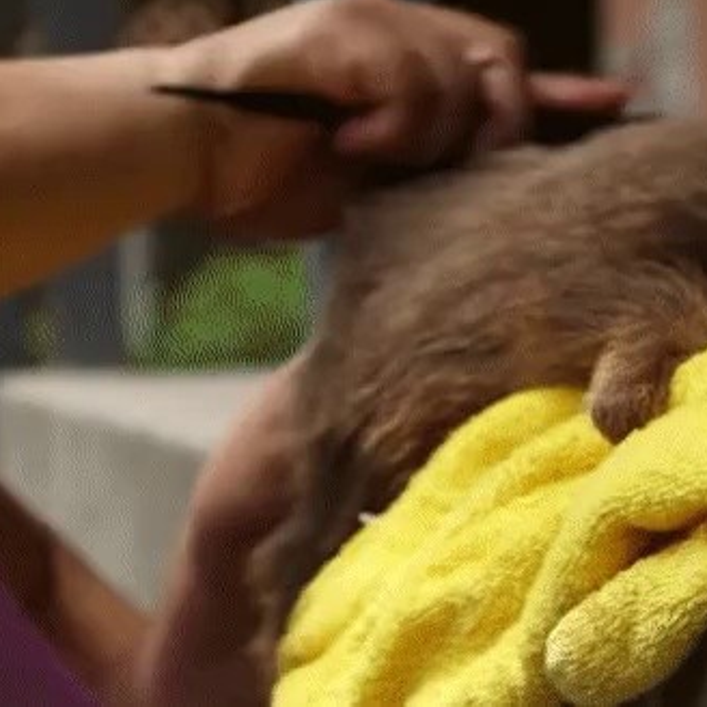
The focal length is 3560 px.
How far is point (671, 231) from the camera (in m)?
1.213
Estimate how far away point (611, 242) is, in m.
1.210
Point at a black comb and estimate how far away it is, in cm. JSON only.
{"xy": [337, 115], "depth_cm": 129.2}
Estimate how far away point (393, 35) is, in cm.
129.3
